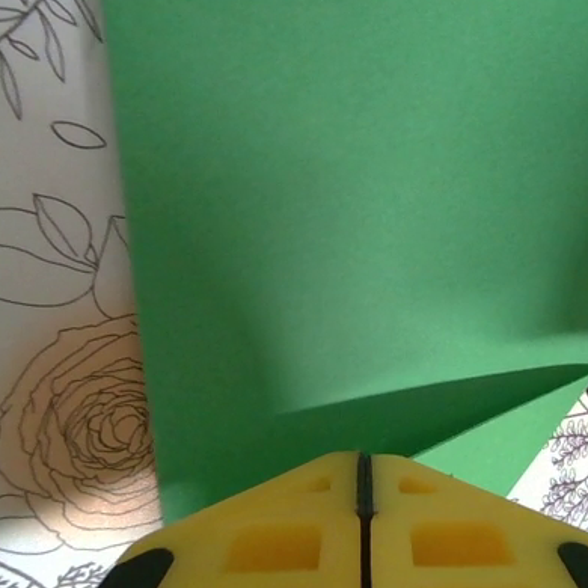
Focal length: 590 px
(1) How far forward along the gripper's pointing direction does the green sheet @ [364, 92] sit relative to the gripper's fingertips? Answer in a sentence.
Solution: The forward distance from the fingertips along the gripper's pointing direction to the green sheet is 3.7 cm.
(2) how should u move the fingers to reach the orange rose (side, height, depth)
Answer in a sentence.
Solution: Using the gripper's own axes, the move from the fingertips to the orange rose is 4.7 cm to the left, 0.4 cm up and 0.3 cm forward.
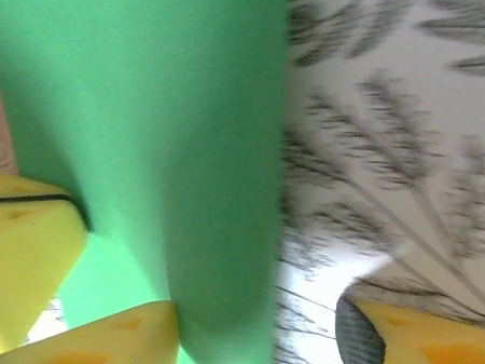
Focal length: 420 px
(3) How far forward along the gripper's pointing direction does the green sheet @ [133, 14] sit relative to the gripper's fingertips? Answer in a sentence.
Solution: The forward distance from the fingertips along the gripper's pointing direction to the green sheet is 1.9 cm.
